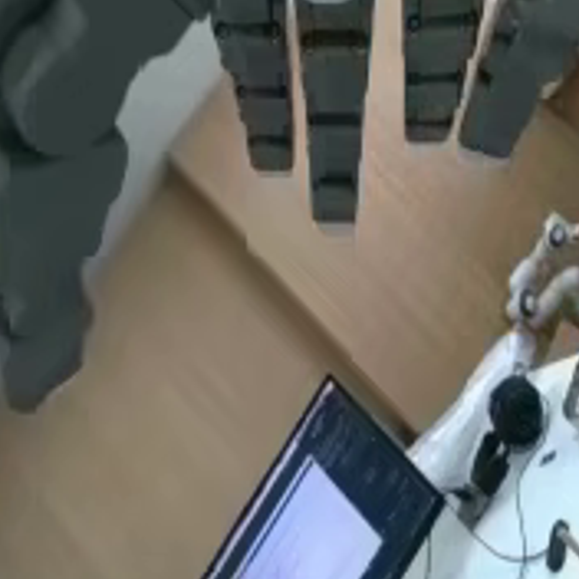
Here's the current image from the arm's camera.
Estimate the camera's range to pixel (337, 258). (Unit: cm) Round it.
270 cm.
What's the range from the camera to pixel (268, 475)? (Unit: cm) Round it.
101 cm.
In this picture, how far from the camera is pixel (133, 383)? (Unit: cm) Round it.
278 cm.
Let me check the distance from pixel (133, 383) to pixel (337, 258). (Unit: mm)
1372 mm.
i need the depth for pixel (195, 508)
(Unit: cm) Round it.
262 cm.
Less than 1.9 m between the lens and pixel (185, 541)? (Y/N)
N.
